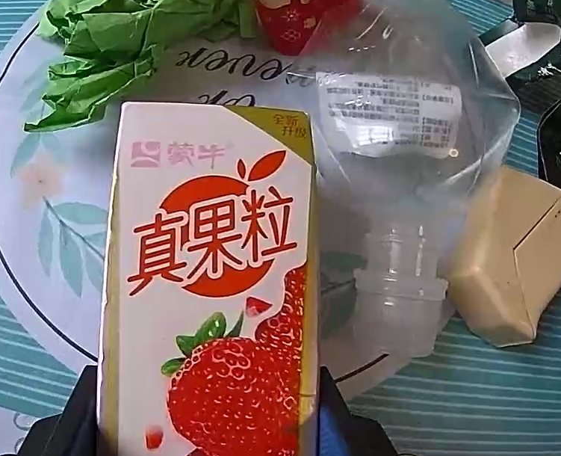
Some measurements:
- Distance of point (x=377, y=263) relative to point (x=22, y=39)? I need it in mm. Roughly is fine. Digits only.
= 168
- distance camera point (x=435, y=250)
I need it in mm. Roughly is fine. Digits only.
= 141
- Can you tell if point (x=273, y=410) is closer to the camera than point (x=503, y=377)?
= yes
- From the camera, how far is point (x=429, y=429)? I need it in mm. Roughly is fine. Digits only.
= 146
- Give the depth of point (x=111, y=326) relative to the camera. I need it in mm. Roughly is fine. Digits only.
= 100
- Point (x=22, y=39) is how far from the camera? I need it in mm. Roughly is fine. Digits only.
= 163
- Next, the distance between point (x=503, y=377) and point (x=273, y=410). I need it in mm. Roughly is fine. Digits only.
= 106
